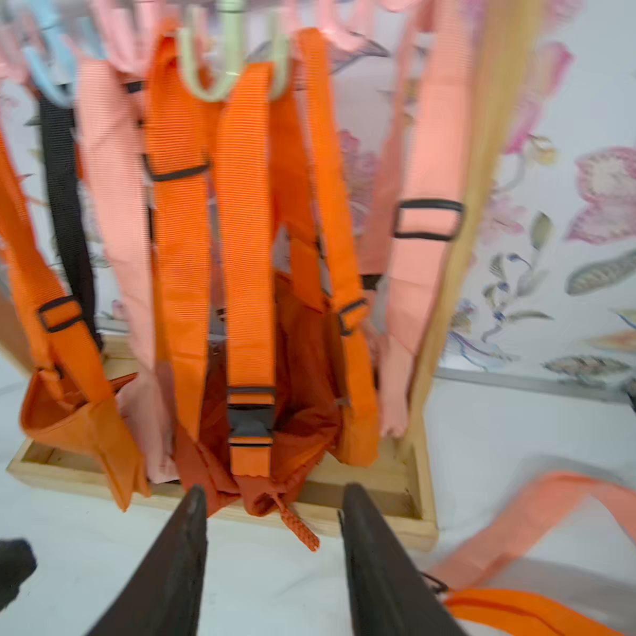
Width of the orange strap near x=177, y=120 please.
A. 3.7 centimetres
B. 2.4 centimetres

A

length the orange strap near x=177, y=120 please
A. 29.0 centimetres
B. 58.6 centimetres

A

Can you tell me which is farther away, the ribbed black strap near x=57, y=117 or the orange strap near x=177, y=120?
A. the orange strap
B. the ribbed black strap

B

